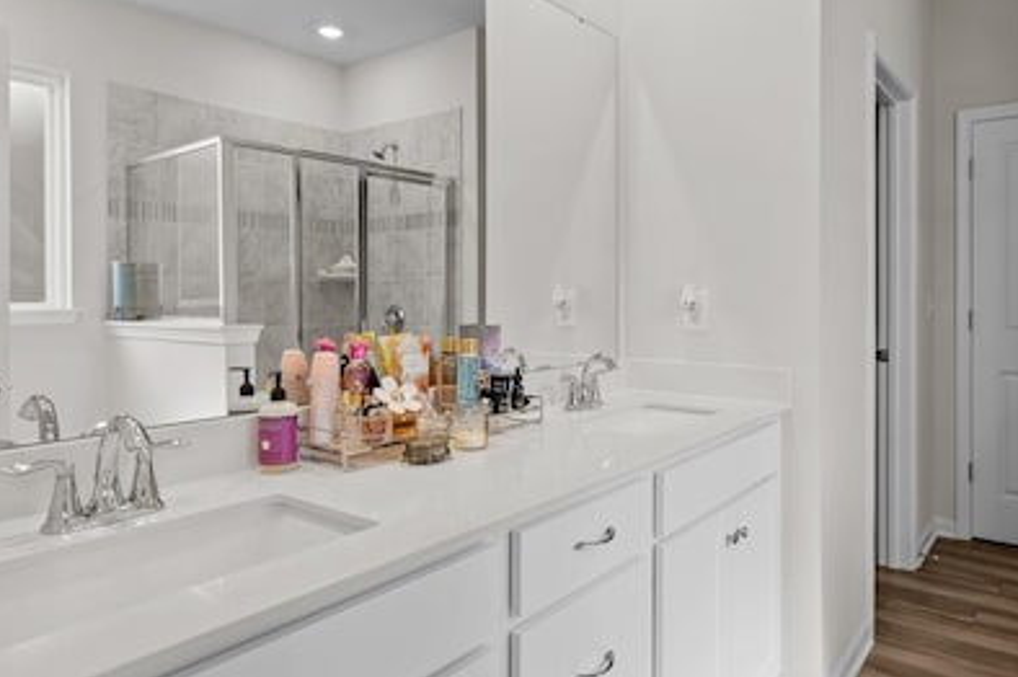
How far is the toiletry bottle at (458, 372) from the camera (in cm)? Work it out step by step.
Edges: (458, 333), (457, 410)
True size ≈ 18.4 cm
Apparent size = √((458 − 457)² + (410 − 333)²) = 77 px
Focal length ≈ 760 px
Distance from the camera = focal length × true size / apparent size = 760 × 18.4 / 77 = 181.6 cm
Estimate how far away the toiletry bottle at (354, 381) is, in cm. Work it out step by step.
Edges: (356, 341), (356, 413)
True size ≈ 14.8 cm
Apparent size = 413 − 341 = 72 px
Distance from the camera = focal length × true size / apparent size = 760 × 14.8 / 72 = 156.2 cm
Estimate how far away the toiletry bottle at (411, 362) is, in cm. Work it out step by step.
Edges: (415, 334), (415, 388)
True size ≈ 11.9 cm
Apparent size = 388 − 334 = 54 px
Distance from the camera = focal length × true size / apparent size = 760 × 11.9 / 54 = 167.5 cm
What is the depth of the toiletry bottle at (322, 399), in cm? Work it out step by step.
Edges: (324, 338), (324, 447)
True size ≈ 21.2 cm
Apparent size = 447 − 338 = 109 px
Distance from the camera = focal length × true size / apparent size = 760 × 21.2 / 109 = 147.8 cm
